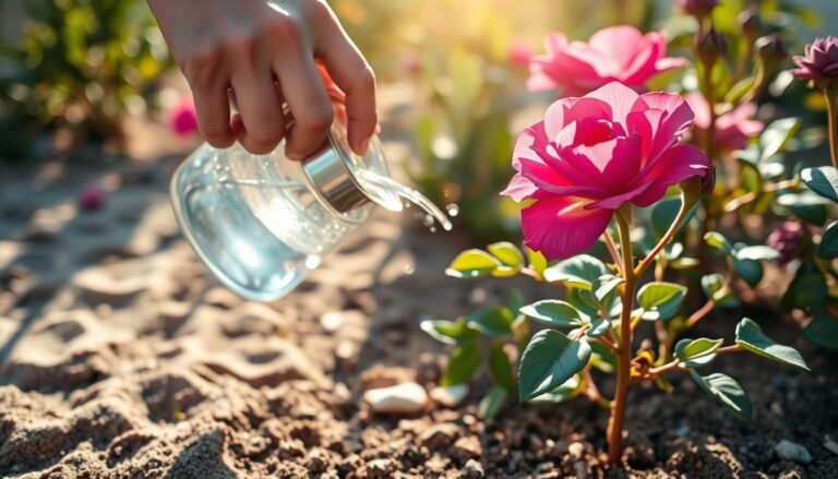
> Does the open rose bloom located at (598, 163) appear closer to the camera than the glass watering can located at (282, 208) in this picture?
yep
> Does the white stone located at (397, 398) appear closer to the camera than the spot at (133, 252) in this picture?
yep
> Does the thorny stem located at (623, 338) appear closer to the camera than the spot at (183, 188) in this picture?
yep
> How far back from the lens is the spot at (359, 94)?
about 75.4 cm
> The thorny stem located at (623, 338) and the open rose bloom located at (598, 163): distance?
about 13.8 cm
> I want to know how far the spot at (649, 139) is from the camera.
about 68.0 cm
